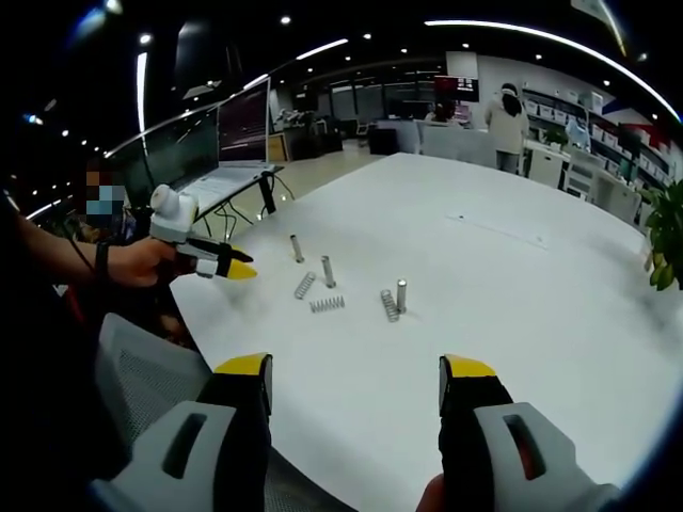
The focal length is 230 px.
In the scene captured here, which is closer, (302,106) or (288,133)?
(288,133)

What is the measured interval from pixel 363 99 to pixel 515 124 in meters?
3.941

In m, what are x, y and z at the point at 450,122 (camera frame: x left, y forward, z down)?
(-1.068, 1.889, -1.467)

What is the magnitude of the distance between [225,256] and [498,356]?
414 millimetres

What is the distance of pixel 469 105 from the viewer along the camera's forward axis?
2.290 metres

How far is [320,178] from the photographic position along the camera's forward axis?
10.862ft

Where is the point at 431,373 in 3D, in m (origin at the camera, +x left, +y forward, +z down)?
(-0.098, 0.234, 0.136)

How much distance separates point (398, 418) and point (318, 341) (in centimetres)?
14.7

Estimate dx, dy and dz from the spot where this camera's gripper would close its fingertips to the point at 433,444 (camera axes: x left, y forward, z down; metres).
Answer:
(-0.084, 0.040, 0.130)

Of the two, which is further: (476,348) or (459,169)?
(459,169)

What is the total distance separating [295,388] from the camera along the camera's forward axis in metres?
0.238

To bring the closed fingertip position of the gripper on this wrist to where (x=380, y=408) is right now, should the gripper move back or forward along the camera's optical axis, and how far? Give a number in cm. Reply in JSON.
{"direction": "forward", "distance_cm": 8.6}

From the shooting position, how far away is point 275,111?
457.5cm

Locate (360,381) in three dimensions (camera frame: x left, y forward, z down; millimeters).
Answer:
(-12, 241, 143)

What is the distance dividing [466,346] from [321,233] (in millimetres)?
386

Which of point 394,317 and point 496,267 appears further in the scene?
point 496,267

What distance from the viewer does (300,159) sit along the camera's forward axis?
15.138 feet

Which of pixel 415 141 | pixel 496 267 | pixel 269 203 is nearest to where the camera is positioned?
pixel 496 267

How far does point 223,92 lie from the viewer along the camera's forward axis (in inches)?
153.36

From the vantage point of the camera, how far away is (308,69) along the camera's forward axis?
13.410 ft

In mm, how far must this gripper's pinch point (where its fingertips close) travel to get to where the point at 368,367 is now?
148

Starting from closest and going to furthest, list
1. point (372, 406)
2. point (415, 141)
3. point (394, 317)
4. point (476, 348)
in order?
point (372, 406) < point (476, 348) < point (394, 317) < point (415, 141)

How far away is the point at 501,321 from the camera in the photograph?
0.270m

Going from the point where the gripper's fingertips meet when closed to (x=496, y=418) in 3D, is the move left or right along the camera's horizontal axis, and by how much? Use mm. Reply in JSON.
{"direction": "right", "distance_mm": 42}

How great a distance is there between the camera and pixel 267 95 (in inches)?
16.25

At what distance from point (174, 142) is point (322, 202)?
590.6 cm

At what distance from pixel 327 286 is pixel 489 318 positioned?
26.5cm
